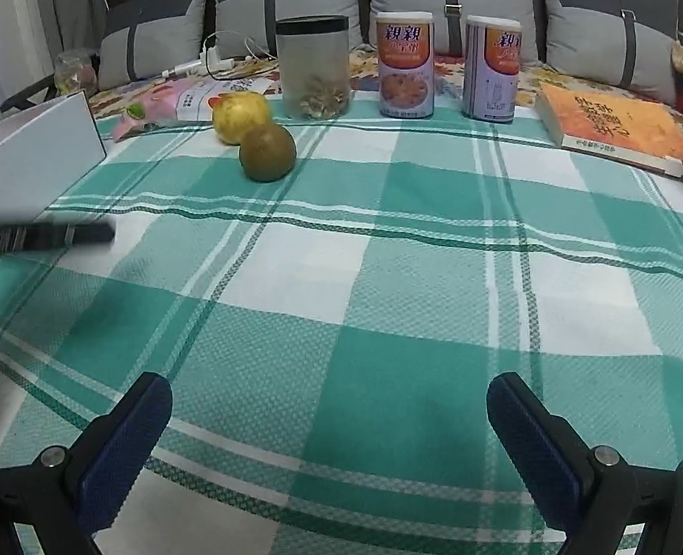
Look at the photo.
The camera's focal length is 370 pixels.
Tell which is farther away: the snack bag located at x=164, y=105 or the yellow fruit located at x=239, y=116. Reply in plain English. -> It would be the snack bag.
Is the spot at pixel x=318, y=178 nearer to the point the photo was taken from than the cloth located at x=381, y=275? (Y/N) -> N
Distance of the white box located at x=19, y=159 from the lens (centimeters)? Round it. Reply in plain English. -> 28 centimeters or so.
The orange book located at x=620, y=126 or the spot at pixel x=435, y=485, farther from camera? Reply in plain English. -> My answer is the orange book located at x=620, y=126.
